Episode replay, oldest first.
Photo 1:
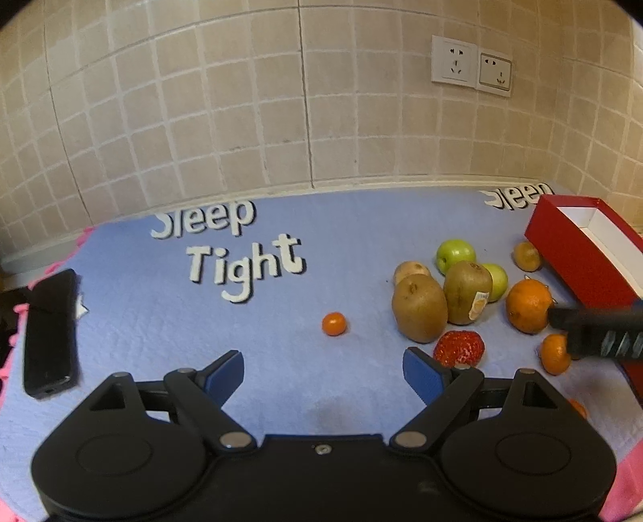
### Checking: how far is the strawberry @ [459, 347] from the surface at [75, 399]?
34.8 cm

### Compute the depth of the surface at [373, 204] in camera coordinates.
45.6 cm

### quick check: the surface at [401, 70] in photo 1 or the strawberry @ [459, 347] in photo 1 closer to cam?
the strawberry @ [459, 347] in photo 1

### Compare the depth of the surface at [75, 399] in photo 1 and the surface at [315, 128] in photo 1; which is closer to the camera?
the surface at [75, 399] in photo 1

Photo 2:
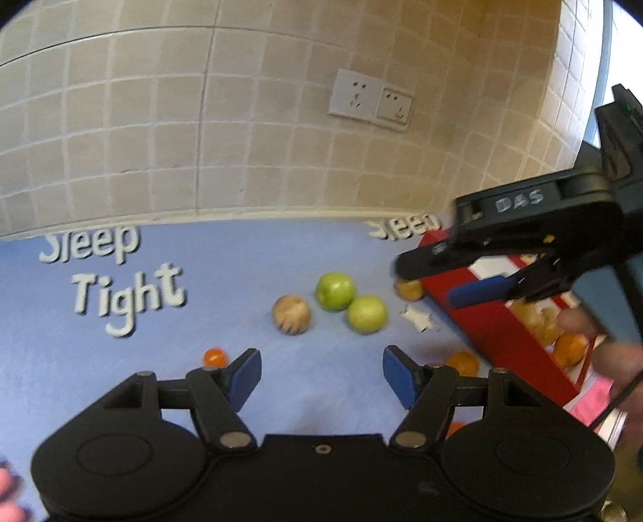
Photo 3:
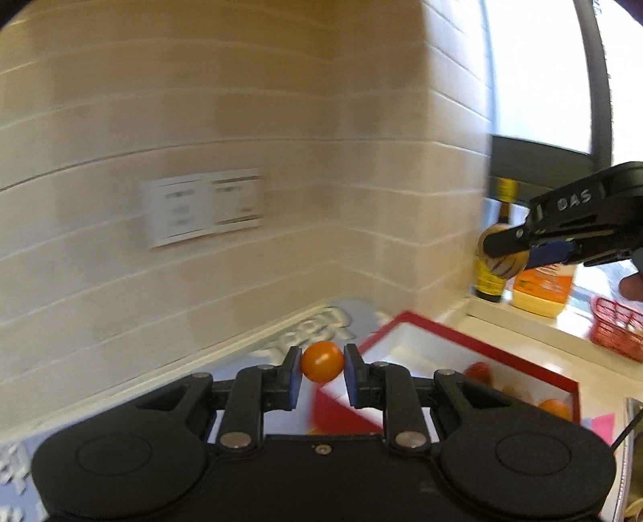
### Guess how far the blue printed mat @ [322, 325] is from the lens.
50.0 cm

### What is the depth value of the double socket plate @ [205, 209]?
37.2 cm

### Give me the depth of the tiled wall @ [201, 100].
31.8 cm

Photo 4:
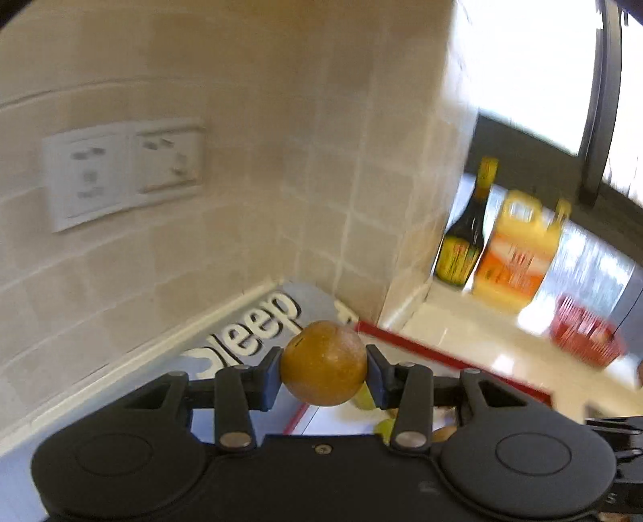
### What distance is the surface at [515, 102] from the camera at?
46.1 cm

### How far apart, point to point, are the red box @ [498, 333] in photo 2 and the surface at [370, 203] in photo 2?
37.7 cm

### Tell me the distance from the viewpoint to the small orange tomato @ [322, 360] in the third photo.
13.2 cm

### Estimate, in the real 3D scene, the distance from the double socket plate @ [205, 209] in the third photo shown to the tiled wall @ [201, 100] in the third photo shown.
15.0 cm

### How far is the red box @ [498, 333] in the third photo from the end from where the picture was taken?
31.0 cm

